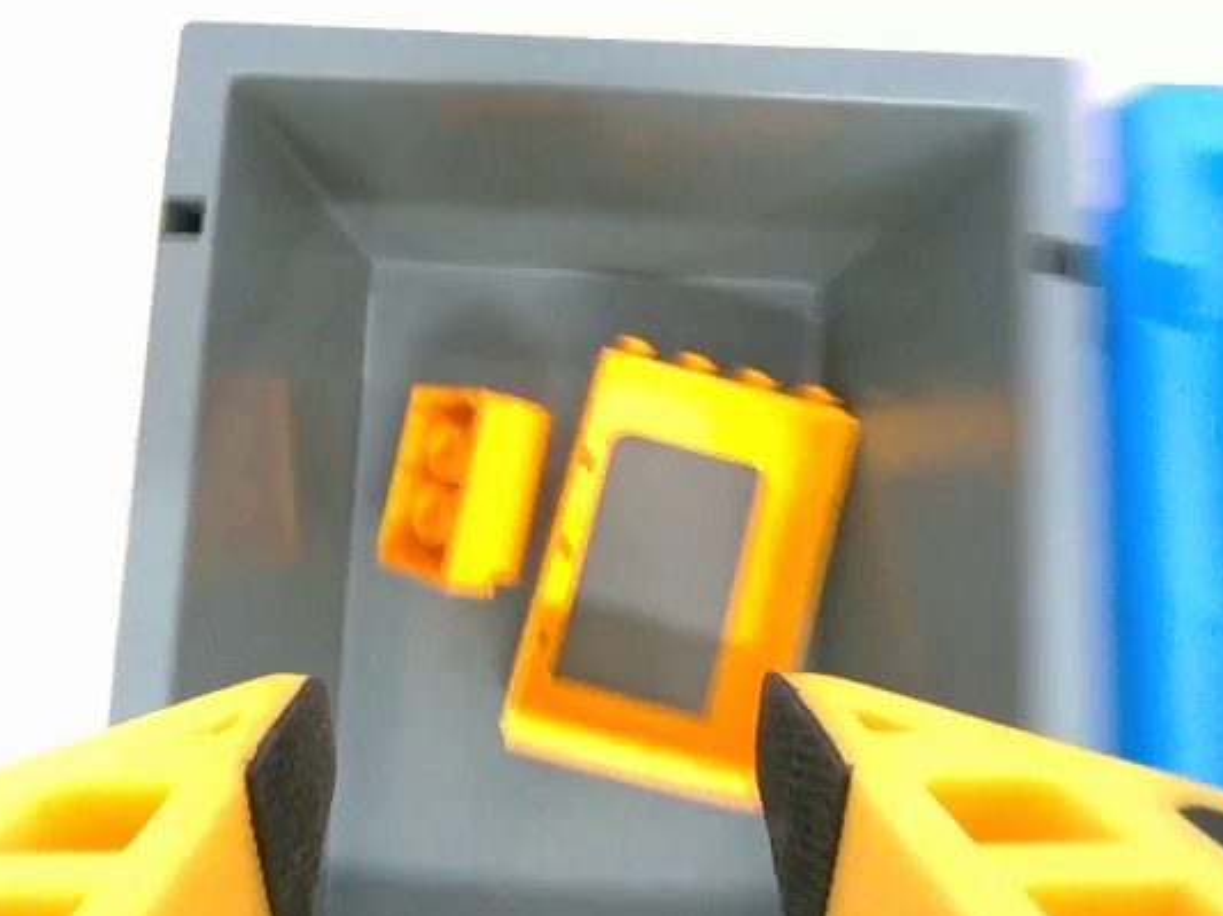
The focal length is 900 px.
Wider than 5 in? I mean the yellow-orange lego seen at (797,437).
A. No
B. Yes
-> A
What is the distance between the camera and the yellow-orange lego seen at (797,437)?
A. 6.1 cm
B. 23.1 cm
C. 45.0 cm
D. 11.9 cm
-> B
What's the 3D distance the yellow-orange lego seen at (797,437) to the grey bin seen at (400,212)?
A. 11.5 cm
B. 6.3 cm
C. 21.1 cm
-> A
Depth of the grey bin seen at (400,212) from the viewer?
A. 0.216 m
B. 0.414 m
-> A
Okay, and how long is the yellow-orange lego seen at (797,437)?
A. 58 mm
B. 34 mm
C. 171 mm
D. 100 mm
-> D
